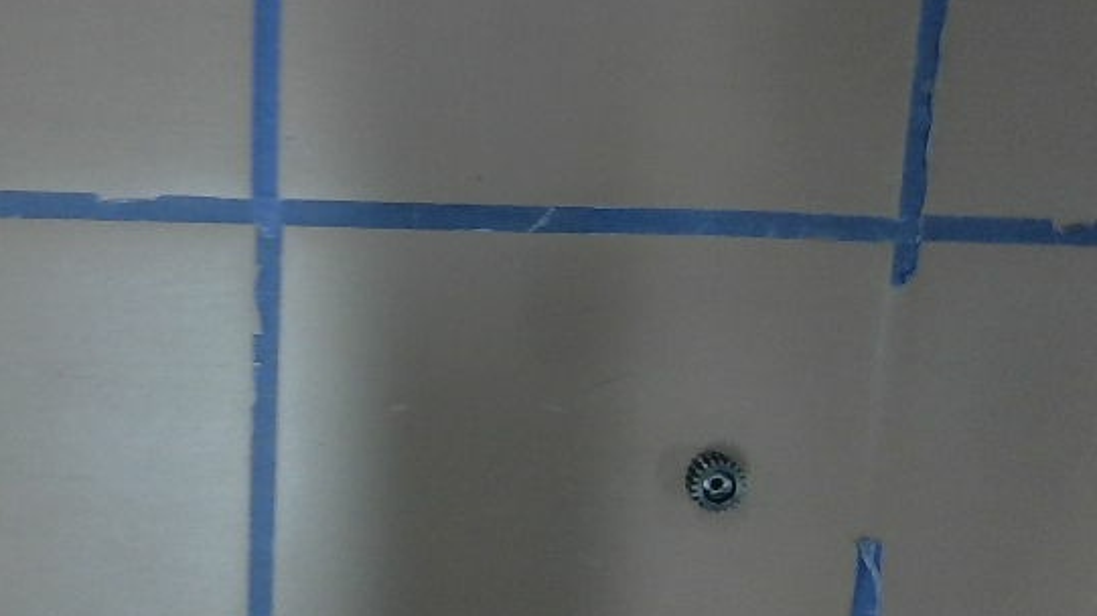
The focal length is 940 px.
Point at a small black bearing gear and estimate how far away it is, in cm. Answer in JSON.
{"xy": [716, 477], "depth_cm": 36.8}
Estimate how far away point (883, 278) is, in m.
0.359
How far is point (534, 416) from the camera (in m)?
0.366
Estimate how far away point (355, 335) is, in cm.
36.0
